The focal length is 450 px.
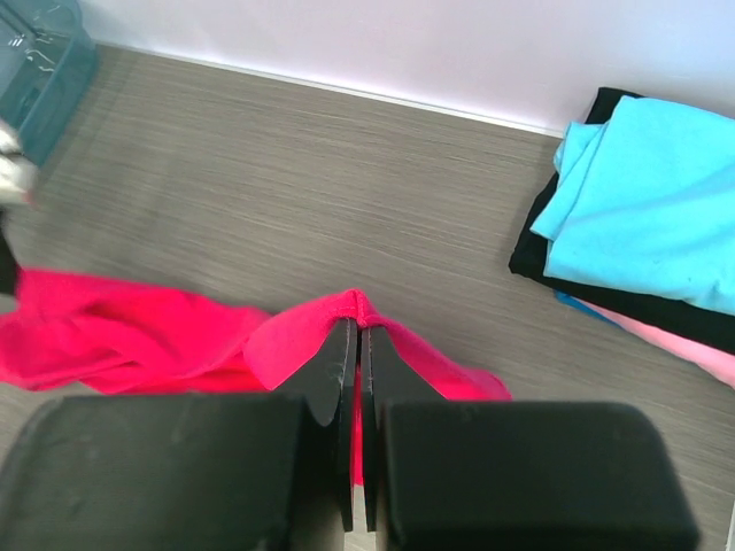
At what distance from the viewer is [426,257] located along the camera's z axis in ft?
1.70

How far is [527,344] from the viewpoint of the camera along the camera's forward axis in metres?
0.47

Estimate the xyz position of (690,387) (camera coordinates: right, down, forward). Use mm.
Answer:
(311, 109, 431)

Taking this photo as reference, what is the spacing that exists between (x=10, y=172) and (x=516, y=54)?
491 mm

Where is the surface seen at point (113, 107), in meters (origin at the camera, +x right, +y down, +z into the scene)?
(-0.392, -0.257, 0.681)

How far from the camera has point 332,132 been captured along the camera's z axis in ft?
1.95

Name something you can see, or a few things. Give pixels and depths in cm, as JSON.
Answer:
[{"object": "red hem", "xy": [357, 308], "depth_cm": 14.4}]

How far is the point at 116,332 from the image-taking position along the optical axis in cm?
50.0

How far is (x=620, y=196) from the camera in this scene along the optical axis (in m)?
0.40

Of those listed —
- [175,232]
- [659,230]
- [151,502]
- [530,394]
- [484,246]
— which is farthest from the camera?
[175,232]

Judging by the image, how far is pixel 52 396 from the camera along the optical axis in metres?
0.56

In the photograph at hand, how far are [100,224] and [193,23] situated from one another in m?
0.30

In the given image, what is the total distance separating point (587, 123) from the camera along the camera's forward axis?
46.8 cm

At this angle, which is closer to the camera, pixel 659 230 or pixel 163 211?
pixel 659 230

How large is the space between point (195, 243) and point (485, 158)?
0.38 meters

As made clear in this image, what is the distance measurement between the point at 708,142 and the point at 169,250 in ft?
1.98

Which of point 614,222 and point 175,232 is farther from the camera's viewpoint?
point 175,232

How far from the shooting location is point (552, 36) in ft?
1.41
